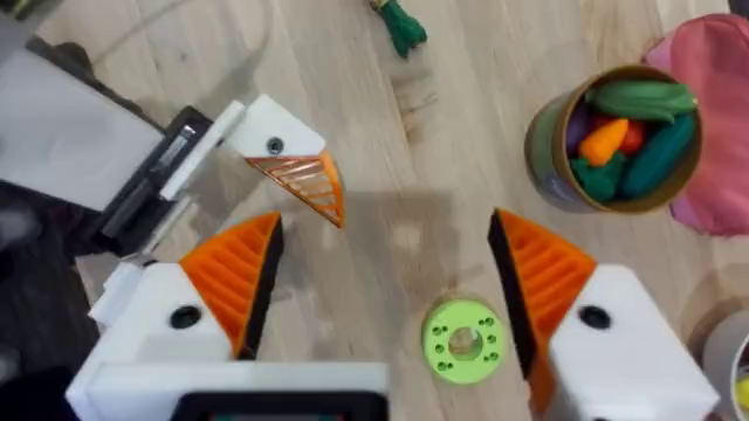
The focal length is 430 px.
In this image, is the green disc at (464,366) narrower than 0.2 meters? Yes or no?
yes
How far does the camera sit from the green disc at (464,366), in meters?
~0.458 meters
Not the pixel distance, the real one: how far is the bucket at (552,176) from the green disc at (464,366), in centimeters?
~22.0 centimeters
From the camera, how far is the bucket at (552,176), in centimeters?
~41.7 centimeters
